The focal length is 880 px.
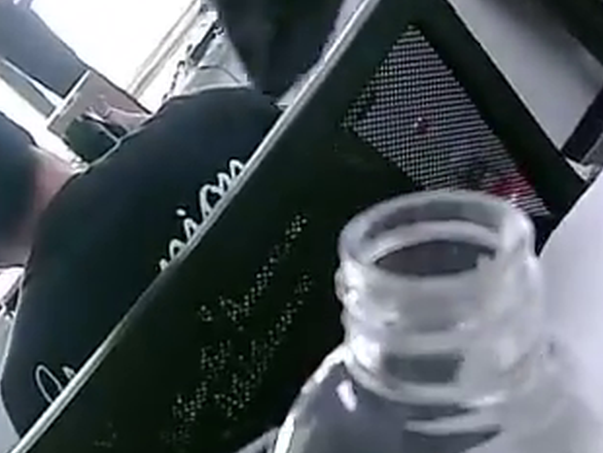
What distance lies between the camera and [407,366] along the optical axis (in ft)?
0.37

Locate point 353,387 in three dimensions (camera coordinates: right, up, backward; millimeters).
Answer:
(7, -23, -122)

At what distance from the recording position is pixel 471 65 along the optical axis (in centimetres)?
58.7

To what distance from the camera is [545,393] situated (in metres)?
0.12

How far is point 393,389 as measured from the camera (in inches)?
4.55

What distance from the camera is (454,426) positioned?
112mm

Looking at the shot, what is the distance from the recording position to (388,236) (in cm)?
12.1

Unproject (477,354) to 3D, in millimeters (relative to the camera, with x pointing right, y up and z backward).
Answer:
(23, -16, -111)

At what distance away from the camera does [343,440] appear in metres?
0.12

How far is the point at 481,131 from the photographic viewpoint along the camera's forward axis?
1.971 ft

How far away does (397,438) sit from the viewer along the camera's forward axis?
114 millimetres

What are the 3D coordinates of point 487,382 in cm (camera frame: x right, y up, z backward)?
(2.4, -2.0, -11.2)
